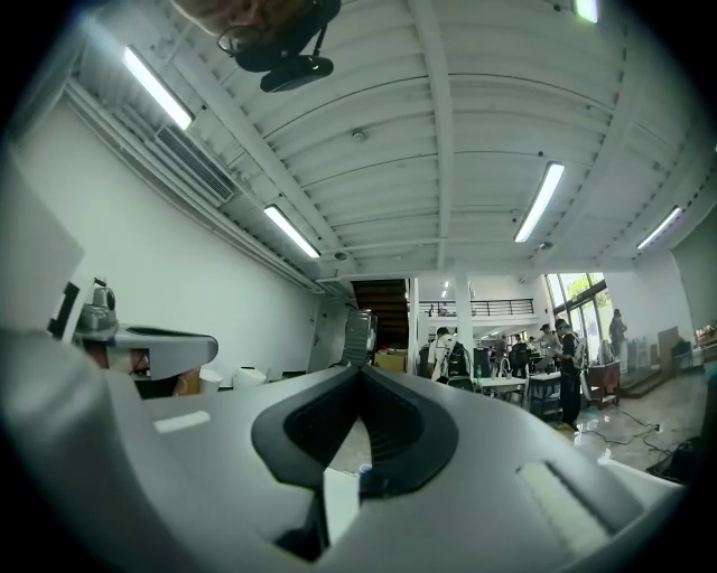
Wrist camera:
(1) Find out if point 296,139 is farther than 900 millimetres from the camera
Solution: yes
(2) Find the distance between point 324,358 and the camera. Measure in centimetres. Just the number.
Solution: 462.2
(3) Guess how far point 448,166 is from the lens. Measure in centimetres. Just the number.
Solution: 122.6
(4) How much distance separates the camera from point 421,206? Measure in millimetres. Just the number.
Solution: 1902
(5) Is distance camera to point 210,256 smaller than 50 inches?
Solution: no
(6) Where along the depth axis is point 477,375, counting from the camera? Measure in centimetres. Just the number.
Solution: 208.1
